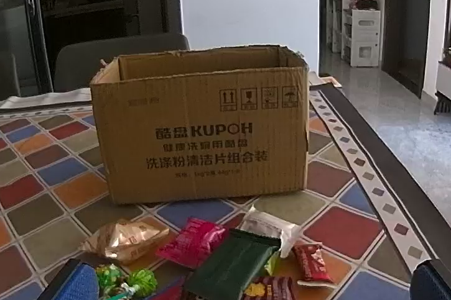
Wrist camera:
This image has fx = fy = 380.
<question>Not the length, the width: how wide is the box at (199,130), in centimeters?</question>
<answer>Around 22.6 cm.</answer>
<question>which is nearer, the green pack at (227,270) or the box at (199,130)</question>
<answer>The green pack.</answer>
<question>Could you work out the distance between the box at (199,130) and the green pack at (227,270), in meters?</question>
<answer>Around 0.157 m.</answer>
